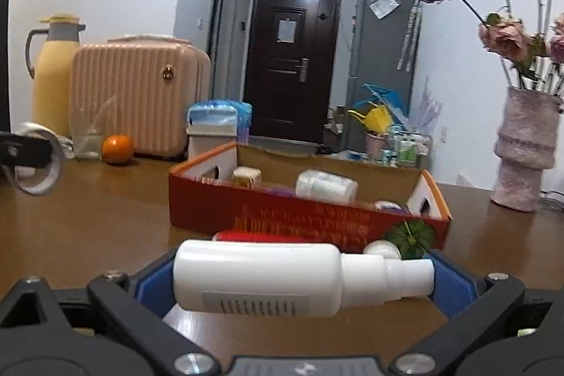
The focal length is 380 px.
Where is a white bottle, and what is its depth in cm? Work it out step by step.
Position in the image: (274, 283)
Edge pixels: (302, 316), (304, 243)
Size in the image = sqrt((304 - 302)^2 + (316 - 243)^2) = 73 px
True size ≈ 2.3 cm
Distance = focal length * true size / size in the image = 380 * 2.3 / 73 = 12.0 cm
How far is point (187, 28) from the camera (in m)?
3.00
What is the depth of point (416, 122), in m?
2.78
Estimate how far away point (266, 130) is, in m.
5.14
